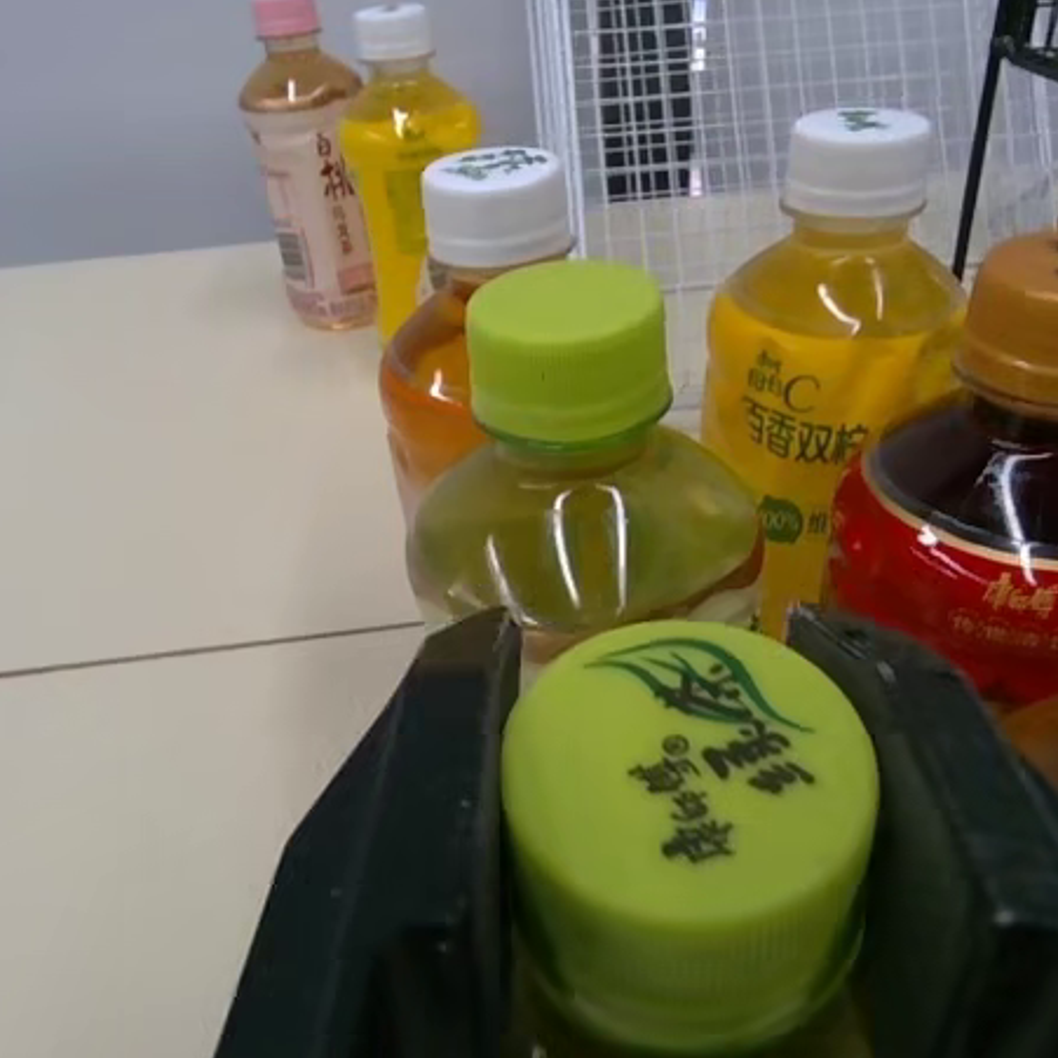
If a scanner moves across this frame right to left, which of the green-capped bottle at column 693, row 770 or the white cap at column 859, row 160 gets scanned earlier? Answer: the white cap
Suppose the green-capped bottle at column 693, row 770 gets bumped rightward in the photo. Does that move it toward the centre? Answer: no
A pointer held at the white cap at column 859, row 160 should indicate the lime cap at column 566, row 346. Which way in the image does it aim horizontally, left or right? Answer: left
